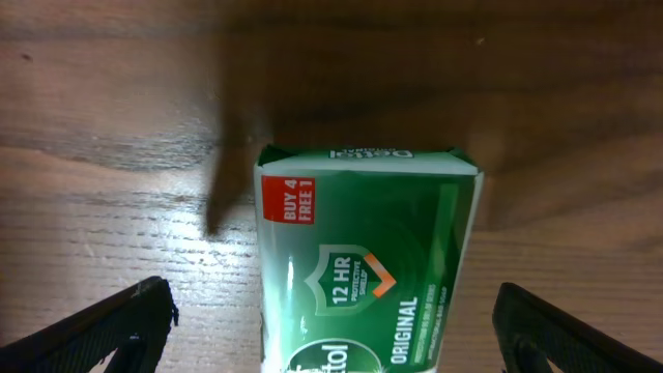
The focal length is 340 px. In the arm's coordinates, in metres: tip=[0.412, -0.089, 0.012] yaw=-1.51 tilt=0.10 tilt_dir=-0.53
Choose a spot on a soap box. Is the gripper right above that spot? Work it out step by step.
Soap box: pixel (365, 210)
Spot straight below the gripper: (327, 308)
Gap right in the image ≈ 0.009 m
Gap up in the image ≈ 0.032 m
Image right, in the arm's axes = (cos(yaw), sin(yaw)) = (cos(-1.51), sin(-1.51)) = (0.061, -0.998)
Image up, in the arm's axes = (-sin(yaw), cos(yaw)) = (0.998, 0.061)
Move = gap right × image right + gap up × image up = 0.009 × (0.061, -0.998) + 0.032 × (0.998, 0.061) = (0.032, -0.007) m
Target = tip + move = (0.412, -0.089) + (0.032, -0.007) = (0.444, -0.096) m
Distance to move = √(0.032² + (-0.007)²) = 0.033 m
Lined up (within 0.02 m)? 0.033 ≥ 0.02, so no
